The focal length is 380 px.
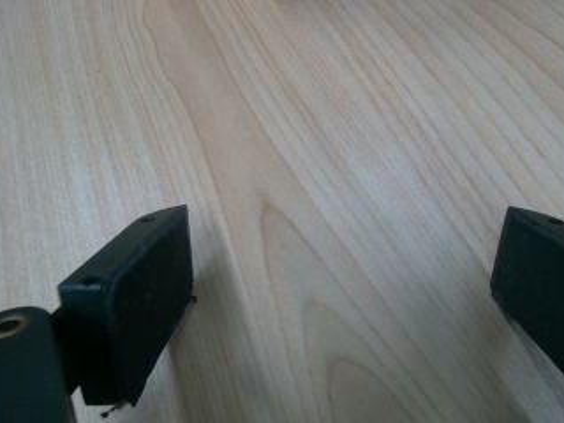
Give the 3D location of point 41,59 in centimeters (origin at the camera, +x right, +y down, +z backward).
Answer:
(-9.2, -5.8, -15.1)

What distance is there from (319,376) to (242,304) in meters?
0.03

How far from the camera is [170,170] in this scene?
0.12 metres

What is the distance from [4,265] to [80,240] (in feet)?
0.07

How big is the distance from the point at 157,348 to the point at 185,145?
0.07 metres

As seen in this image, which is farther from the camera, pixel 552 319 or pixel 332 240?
pixel 332 240

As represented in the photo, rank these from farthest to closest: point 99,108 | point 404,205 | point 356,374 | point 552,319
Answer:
1. point 99,108
2. point 404,205
3. point 356,374
4. point 552,319

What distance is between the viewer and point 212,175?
0.397 ft

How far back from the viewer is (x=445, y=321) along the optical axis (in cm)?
9.6

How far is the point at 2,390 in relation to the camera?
4.9cm

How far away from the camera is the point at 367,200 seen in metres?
0.11

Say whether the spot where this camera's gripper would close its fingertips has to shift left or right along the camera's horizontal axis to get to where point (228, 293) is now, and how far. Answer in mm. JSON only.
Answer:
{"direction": "left", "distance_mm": 30}

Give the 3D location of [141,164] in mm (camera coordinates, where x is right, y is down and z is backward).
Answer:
(-44, -15, -125)

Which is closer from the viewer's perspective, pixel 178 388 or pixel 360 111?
pixel 178 388

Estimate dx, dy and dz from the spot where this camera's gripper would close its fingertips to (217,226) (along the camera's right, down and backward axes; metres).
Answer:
(-0.034, -0.002, -0.001)

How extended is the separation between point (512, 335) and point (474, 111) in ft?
0.24

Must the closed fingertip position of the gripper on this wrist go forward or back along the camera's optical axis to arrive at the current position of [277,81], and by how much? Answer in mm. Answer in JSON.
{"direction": "forward", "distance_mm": 27}

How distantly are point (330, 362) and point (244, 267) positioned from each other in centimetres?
3.4

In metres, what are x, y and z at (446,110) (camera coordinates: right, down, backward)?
(0.056, -0.035, -0.128)

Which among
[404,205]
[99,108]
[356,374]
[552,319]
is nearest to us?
[552,319]

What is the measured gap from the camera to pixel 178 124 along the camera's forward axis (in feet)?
0.43

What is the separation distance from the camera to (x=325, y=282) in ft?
0.34

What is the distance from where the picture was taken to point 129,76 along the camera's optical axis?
0.14 m

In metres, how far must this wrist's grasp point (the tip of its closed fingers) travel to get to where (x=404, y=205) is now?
0.02

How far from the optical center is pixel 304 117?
0.425ft

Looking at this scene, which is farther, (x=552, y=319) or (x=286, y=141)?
(x=286, y=141)
